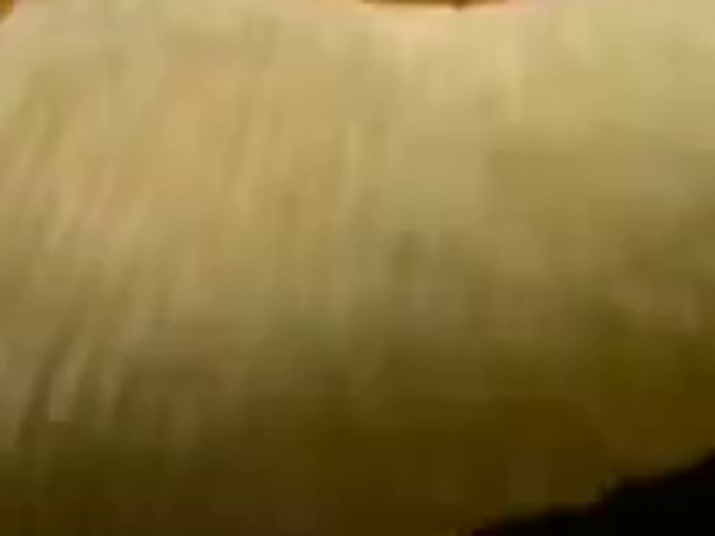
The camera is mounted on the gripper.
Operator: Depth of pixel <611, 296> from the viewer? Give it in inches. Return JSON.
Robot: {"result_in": 2.4}
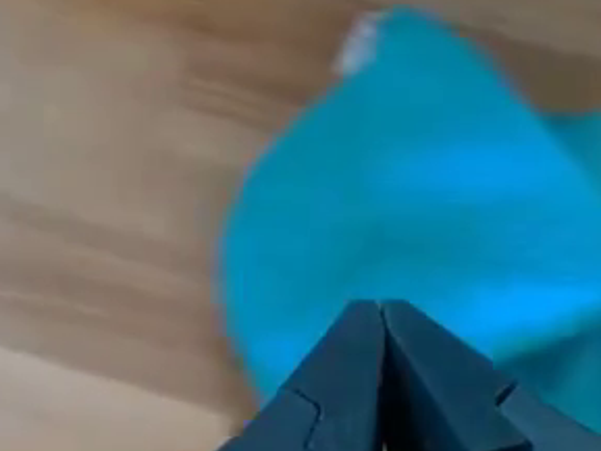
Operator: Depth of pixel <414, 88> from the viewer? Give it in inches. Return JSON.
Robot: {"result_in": 8.3}
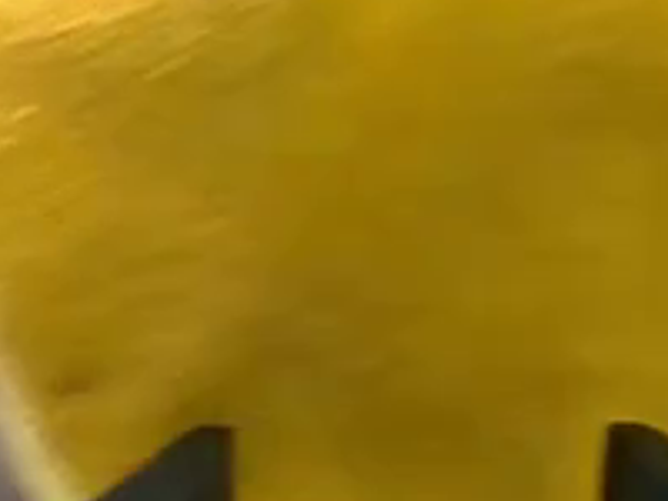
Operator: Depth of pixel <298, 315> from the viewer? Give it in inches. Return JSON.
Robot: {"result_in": 4.6}
